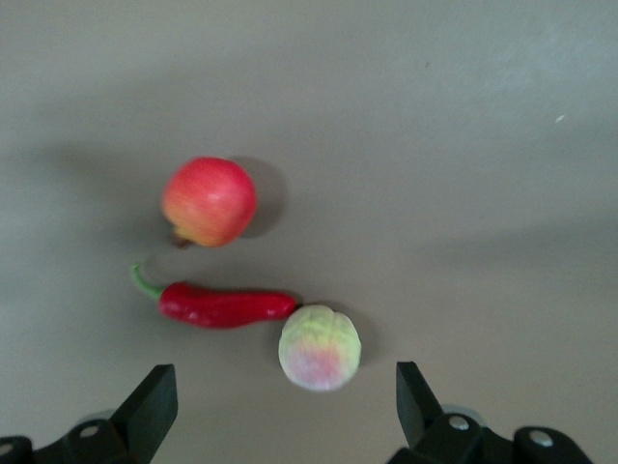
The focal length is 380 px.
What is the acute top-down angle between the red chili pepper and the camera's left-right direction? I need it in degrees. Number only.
7
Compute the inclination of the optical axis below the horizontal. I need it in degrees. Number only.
75
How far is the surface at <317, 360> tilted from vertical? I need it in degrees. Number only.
81
